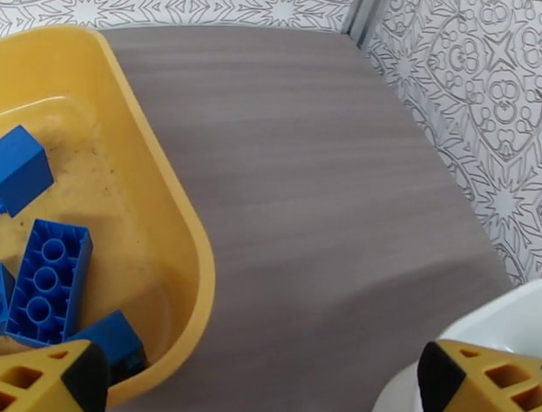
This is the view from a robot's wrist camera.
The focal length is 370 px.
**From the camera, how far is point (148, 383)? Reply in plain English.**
The camera depth at point (148, 383) is 4 inches.

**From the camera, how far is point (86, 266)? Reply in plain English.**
The camera depth at point (86, 266) is 7 inches.

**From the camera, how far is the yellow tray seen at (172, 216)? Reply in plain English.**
The camera depth at the yellow tray seen at (172, 216) is 6 inches.

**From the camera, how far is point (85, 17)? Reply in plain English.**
The camera depth at point (85, 17) is 13 inches.

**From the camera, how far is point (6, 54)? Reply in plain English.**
The camera depth at point (6, 54) is 7 inches.

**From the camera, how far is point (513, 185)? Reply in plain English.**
The camera depth at point (513, 185) is 11 inches.

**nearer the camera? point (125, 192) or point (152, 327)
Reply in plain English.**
Comparing how far point (125, 192) and point (152, 327) are from the camera, the nearer is point (152, 327).

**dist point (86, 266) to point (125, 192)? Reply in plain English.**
The segment joining point (86, 266) and point (125, 192) has a length of 2 inches.

